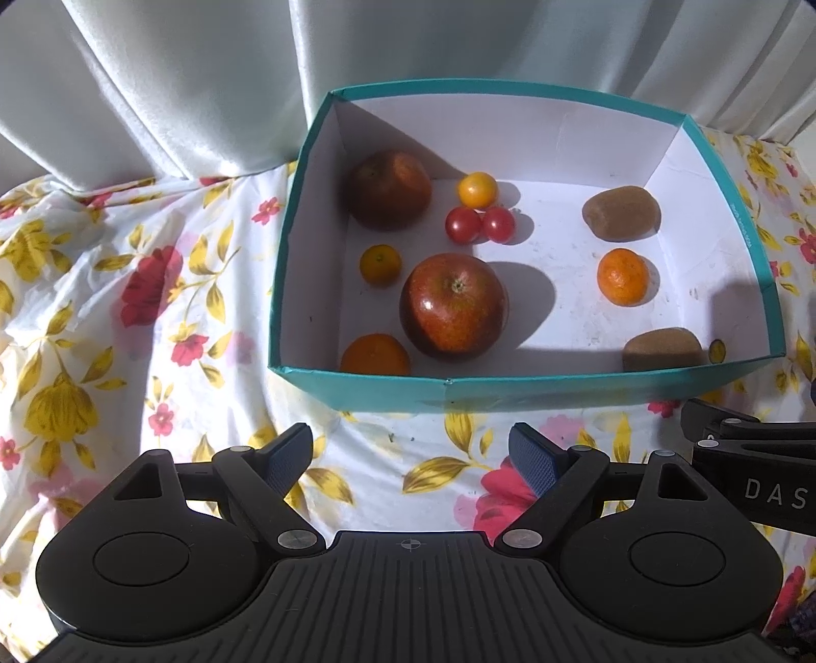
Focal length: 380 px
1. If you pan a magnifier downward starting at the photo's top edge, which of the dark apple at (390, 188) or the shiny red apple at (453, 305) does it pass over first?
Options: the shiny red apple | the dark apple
the dark apple
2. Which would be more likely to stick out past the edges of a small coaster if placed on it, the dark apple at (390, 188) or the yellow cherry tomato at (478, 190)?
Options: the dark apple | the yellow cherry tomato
the dark apple
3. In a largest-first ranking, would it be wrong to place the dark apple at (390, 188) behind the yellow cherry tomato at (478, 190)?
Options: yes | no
yes
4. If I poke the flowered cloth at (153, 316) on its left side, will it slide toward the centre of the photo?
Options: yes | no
yes
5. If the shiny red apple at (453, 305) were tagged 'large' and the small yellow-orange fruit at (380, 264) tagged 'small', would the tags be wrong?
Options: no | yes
no
